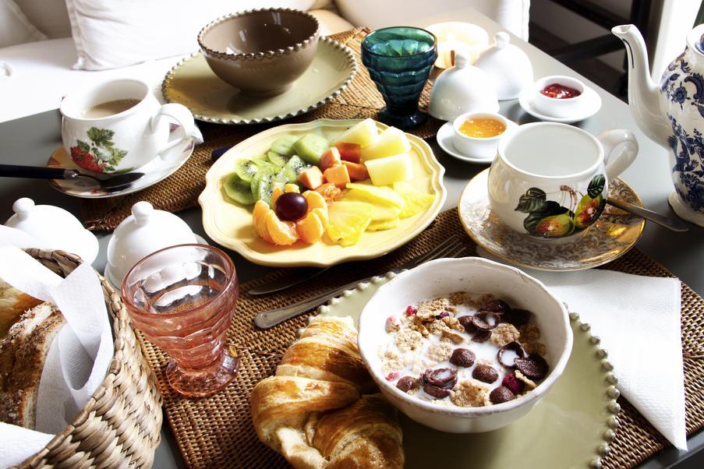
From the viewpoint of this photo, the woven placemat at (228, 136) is 96.9 centimetres away.
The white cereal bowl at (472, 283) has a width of 14.6 centimetres.
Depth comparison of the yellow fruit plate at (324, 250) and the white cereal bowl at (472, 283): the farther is the yellow fruit plate.
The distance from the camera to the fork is 72.7 centimetres.
